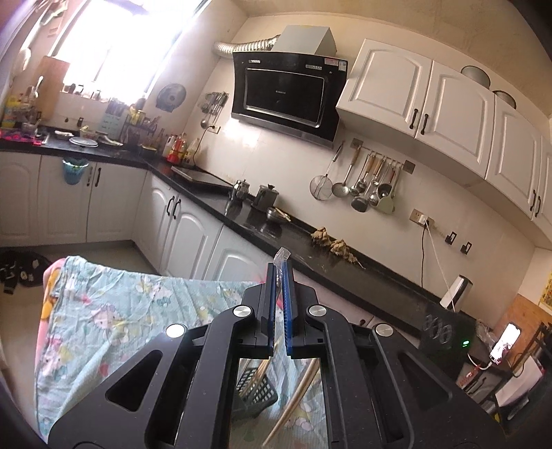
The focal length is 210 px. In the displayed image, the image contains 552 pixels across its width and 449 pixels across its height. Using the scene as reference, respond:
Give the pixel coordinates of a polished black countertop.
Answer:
(276, 227)

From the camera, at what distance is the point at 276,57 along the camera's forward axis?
1089 mm

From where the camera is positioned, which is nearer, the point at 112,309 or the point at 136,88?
the point at 112,309

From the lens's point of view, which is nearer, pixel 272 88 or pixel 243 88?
pixel 272 88

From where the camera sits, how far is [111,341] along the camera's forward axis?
30.1 cm

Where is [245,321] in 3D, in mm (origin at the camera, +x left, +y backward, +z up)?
(11, -71, -37)

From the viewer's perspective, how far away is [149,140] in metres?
1.577

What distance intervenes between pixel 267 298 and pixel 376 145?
54.11 inches

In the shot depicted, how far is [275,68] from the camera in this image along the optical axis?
1155 mm

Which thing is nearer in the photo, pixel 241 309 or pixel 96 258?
pixel 241 309

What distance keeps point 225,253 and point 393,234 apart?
97.2cm

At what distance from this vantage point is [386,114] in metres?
0.875

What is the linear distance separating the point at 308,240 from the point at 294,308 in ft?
3.660

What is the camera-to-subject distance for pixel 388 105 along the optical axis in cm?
86.8

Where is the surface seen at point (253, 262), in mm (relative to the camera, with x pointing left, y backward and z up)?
(100, -927, -187)

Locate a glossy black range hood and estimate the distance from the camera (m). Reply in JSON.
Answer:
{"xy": [286, 96], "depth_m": 1.249}

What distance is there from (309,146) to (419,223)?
34.31 inches

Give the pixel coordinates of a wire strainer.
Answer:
[321,188]

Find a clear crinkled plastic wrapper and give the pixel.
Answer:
(282, 255)

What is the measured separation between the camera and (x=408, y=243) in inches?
43.67

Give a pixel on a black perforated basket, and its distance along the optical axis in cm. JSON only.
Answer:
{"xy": [255, 386], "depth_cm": 30.9}

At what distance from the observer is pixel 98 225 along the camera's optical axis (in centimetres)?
110.4
